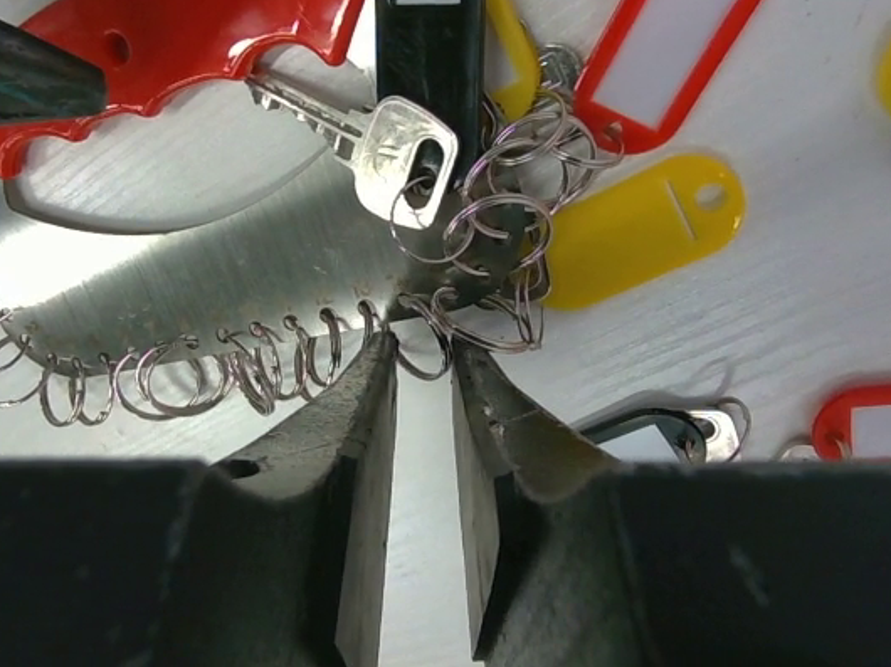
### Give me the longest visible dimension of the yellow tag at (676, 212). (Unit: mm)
41

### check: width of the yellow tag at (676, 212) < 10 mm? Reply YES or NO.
NO.

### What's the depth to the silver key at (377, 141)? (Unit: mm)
132

